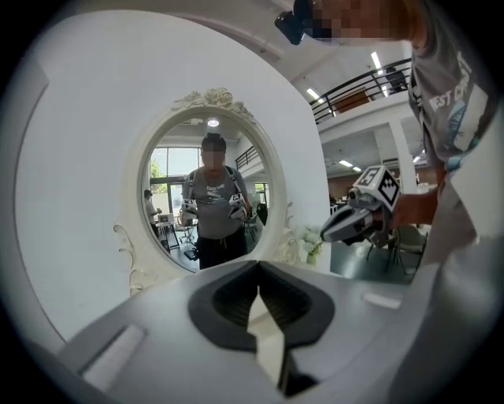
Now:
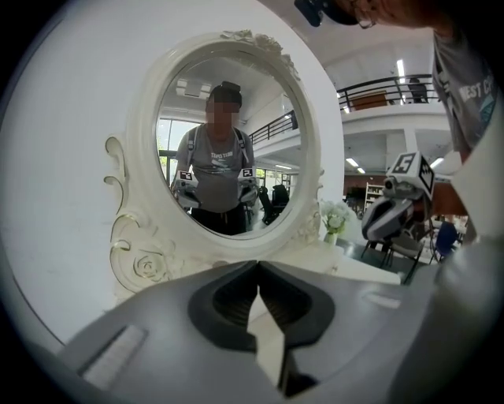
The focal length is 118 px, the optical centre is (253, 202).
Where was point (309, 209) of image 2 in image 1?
[281, 239]
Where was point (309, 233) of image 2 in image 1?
[284, 259]
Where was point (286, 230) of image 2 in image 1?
hidden
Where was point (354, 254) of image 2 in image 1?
[362, 255]
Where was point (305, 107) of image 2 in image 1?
[264, 147]
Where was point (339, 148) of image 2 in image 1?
[316, 166]
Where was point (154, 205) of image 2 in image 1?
[153, 262]
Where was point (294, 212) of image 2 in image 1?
[265, 243]
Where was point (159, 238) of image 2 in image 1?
[159, 280]
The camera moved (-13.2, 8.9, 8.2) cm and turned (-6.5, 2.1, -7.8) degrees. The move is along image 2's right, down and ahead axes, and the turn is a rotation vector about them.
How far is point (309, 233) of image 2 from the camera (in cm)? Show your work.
In image 1: (284, 259)
Lens distortion: small
Without the rotation = (284, 259) rotated by (6.5, -2.1, 7.8) degrees = (271, 246)
Shift in x = 271 - 309 = -38 px
Pixels from centre = 271 - 253 = 18 px
Depth = (focal length × move right - pixels from centre × move ahead) / shift = (118 × (-13.2) - 18 × 8.2) / (-38) = (-1557.6 - 147.6) / (-38) = -1705.2 / (-38) = 44.9 cm
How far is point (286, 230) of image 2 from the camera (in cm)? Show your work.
In image 1: hidden, so can't triangulate
Depth ≈ 36.0 cm
